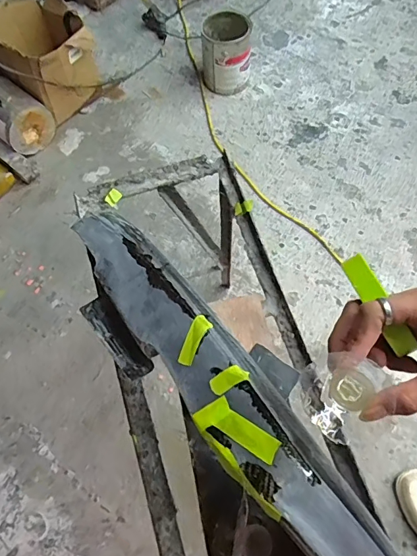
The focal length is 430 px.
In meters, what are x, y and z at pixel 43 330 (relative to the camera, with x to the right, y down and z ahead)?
(-0.452, 0.144, 1.199)

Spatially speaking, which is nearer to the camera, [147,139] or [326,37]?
[147,139]

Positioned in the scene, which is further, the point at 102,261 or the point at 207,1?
the point at 207,1

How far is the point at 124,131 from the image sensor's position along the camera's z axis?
1.49 meters

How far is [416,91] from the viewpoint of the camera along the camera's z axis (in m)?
1.49

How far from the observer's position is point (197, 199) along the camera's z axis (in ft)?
4.49

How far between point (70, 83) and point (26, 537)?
129.1 centimetres

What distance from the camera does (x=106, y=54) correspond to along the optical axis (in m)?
1.70

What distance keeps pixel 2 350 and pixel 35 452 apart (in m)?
0.29

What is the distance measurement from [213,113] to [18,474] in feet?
4.08

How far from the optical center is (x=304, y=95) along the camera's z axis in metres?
1.55

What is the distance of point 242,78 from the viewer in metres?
1.53

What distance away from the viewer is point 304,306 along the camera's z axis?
1191mm

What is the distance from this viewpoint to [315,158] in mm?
1413

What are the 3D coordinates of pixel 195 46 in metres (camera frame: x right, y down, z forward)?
(-0.050, -0.898, 1.656)

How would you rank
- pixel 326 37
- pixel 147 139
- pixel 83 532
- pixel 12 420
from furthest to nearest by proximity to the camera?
pixel 326 37, pixel 147 139, pixel 12 420, pixel 83 532

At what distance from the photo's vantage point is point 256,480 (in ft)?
1.02

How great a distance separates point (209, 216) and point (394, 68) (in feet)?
3.12

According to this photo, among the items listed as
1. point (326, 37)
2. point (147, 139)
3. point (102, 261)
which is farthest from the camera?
point (326, 37)

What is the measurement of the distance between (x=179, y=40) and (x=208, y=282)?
107.6 centimetres

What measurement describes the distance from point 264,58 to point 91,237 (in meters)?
1.38

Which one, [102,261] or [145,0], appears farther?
[145,0]

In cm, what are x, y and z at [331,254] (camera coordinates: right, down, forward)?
(36.4, -7.0, 125.8)
